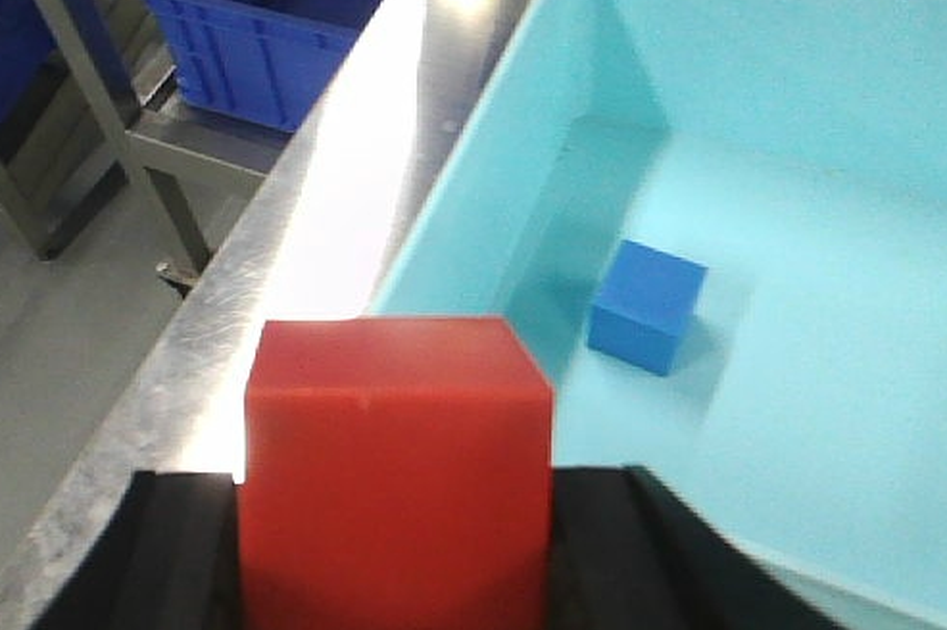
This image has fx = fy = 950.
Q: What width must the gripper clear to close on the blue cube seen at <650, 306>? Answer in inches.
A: 1.4 inches.
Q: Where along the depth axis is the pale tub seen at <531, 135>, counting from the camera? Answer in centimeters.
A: 39.9 centimeters.
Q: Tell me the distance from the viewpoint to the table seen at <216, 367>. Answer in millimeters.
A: 391 millimeters.
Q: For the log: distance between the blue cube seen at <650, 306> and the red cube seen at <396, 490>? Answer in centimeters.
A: 27.5 centimeters.
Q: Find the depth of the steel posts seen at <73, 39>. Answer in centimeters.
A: 89.4 centimeters.
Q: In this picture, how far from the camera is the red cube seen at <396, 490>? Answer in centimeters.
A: 10.2 centimeters.
